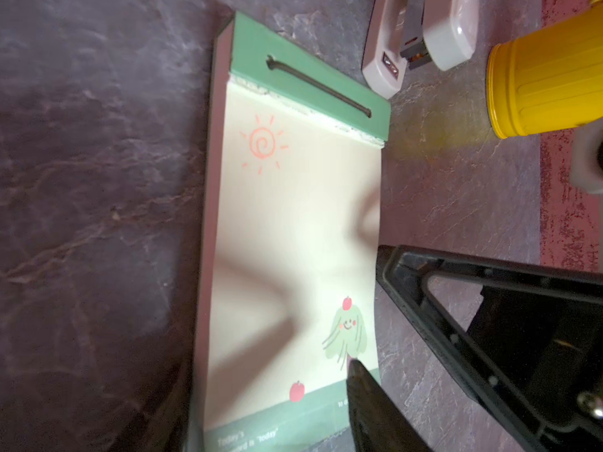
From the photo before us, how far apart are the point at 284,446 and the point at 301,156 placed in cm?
10.1

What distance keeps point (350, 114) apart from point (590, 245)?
1.842 ft

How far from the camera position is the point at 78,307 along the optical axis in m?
0.073

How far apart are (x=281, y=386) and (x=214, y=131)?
0.292 ft

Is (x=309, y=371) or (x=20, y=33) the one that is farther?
(x=309, y=371)

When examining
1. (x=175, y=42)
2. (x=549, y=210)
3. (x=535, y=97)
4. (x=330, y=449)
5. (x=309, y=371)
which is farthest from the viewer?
(x=549, y=210)

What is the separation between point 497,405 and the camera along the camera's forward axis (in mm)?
99

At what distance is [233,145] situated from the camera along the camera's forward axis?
0.089 metres

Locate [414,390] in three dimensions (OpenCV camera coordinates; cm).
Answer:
(7.9, 11.1, 21.3)

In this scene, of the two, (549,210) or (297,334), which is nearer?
(297,334)

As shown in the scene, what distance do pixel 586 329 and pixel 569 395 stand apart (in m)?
0.021

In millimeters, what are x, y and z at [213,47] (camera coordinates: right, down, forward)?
(-32, -61, 96)

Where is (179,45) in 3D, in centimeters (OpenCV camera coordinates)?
(-4.3, -5.8, 8.9)

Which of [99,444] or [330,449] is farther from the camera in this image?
[330,449]

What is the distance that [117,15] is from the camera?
3.00 inches

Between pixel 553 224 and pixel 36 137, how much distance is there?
0.661m

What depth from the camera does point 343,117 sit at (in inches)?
4.78

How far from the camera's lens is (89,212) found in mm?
73

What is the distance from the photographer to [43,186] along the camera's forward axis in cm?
6.6

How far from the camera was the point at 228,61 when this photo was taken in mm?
86

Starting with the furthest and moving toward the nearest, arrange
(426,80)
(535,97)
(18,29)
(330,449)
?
1. (535,97)
2. (426,80)
3. (330,449)
4. (18,29)

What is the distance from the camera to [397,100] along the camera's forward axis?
185 millimetres

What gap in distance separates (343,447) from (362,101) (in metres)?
0.171
